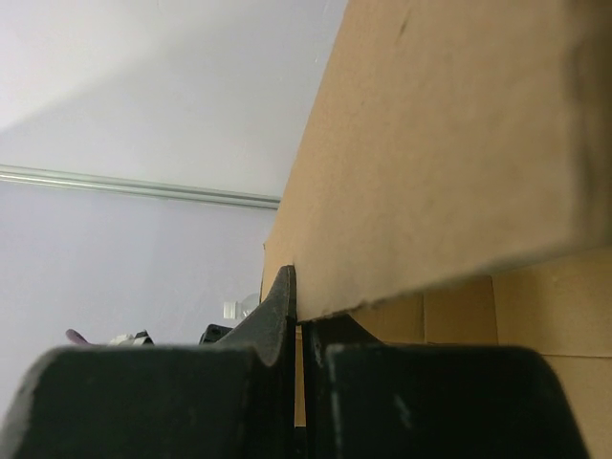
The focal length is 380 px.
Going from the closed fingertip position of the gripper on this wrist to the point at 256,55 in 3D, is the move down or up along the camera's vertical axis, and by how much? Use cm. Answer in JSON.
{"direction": "up", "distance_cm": 30.2}

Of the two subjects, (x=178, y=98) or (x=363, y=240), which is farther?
(x=178, y=98)

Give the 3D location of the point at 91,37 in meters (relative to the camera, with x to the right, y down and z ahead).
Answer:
(-0.337, -0.304, 0.584)

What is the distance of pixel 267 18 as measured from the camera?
0.547 meters

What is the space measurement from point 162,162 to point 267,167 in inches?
9.82

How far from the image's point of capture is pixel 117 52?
60.7cm

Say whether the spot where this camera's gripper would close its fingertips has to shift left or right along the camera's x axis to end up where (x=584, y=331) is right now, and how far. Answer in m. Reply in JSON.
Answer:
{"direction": "right", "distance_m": 0.167}

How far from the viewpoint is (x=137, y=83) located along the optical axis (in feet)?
2.193

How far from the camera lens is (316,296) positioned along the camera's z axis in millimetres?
110

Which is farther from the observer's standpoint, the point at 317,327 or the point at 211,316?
the point at 211,316

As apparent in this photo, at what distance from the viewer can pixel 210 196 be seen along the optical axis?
0.982 metres

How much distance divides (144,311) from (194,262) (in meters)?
0.158

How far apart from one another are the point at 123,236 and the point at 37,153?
27.2cm

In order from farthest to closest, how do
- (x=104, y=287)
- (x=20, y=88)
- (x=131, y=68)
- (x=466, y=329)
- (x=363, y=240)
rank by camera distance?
(x=104, y=287) > (x=20, y=88) > (x=131, y=68) > (x=466, y=329) > (x=363, y=240)

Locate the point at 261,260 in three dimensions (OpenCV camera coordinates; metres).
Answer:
(-0.110, 0.078, 0.959)

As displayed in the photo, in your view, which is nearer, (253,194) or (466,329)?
(466,329)

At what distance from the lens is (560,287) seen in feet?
0.775

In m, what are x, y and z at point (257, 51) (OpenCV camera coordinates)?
(-0.075, -0.287, 0.597)

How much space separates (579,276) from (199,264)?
0.820 meters

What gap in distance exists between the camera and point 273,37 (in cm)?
57.4

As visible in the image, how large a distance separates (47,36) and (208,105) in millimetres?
266

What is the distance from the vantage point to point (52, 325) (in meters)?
0.800

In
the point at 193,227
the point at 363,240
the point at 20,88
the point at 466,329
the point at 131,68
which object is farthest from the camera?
the point at 193,227

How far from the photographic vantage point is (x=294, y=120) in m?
0.738

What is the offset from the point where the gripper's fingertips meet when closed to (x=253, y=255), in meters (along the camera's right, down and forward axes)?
(-0.127, 0.048, 0.810)

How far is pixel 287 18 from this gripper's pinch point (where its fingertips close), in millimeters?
516

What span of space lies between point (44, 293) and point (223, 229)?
16.61 inches
